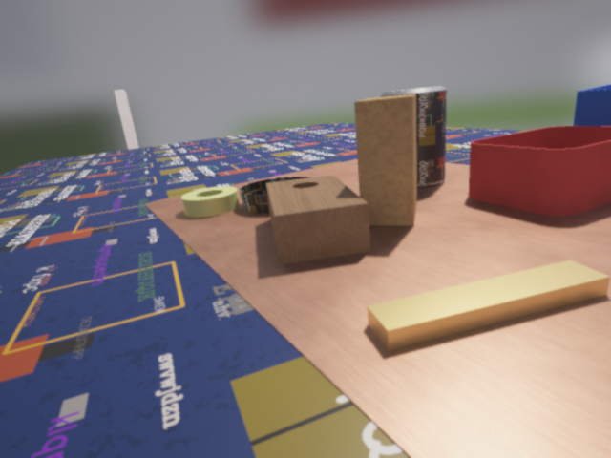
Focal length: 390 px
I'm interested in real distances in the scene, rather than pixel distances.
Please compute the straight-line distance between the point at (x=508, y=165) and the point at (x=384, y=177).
0.12 metres
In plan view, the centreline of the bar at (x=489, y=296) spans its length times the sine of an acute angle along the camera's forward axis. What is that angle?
15°
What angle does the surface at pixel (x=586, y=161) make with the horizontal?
90°
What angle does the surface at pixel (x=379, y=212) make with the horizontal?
90°
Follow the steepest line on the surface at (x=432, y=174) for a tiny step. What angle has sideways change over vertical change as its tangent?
0°
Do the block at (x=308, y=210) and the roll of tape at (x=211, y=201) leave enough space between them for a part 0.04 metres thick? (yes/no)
yes
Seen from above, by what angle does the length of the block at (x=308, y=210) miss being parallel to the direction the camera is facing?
6°
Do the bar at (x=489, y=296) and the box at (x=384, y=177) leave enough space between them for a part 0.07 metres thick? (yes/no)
yes
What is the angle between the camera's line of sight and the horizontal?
19°
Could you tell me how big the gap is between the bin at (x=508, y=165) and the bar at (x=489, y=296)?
0.12 metres
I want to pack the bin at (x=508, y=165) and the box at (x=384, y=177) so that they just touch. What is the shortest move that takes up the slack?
0.05 metres
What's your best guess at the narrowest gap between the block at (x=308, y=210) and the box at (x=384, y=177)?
0.01 metres
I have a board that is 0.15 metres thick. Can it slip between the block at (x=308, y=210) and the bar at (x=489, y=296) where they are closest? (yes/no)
no
